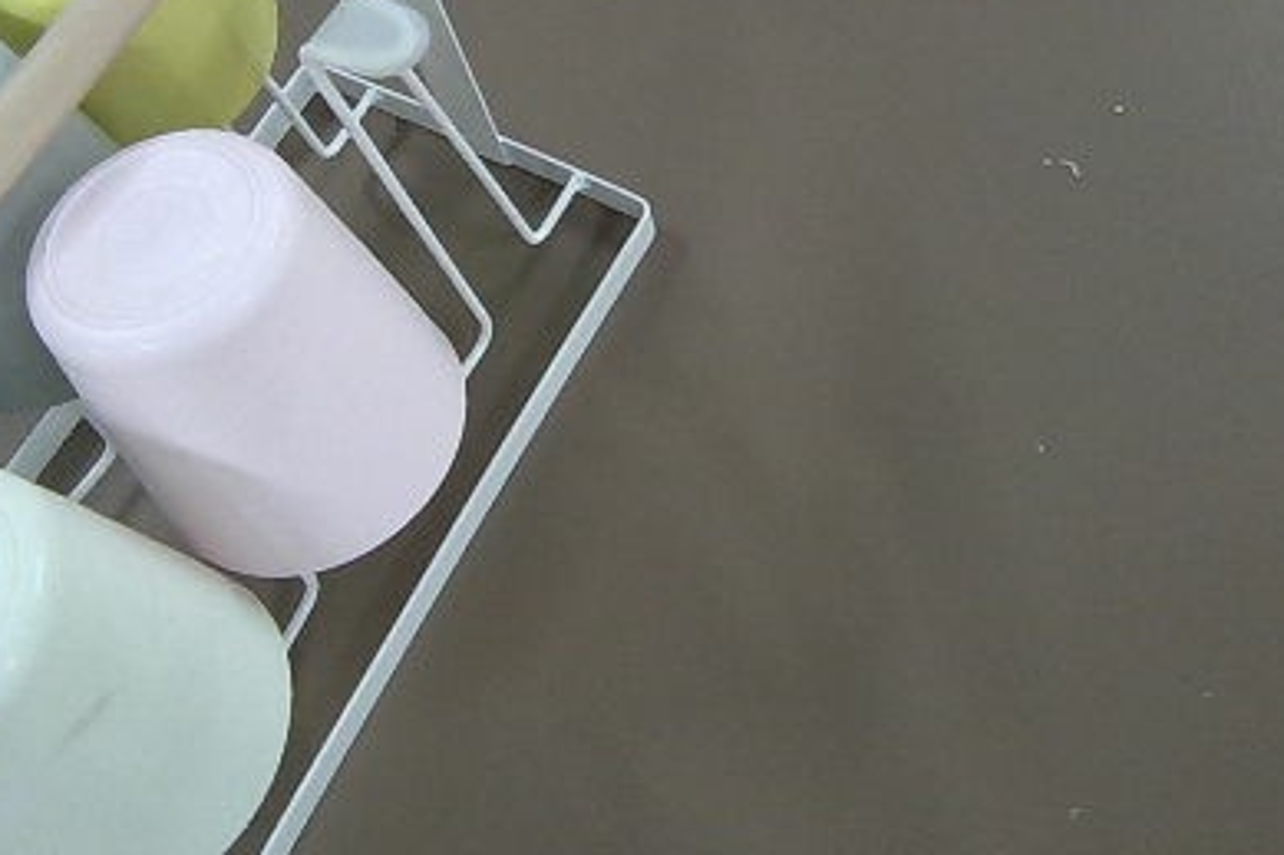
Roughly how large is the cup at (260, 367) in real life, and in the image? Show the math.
Actual size ≈ 10.0 cm
Endpoints: (103, 163), (389, 534)
Size in the image = sqrt((389 - 103)^2 + (534 - 163)^2) = 468 px
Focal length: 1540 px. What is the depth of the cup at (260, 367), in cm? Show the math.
Depth = focal length * actual size / size in the image = 1540 * 10.0 / 468 = 32.9 cm
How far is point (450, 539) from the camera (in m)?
0.421
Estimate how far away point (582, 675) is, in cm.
40.8
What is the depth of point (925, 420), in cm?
43.3
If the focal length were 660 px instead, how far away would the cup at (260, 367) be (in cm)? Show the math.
Depth = focal length * actual size / size in the image = 660 * 10.0 / 468 = 14.1 cm
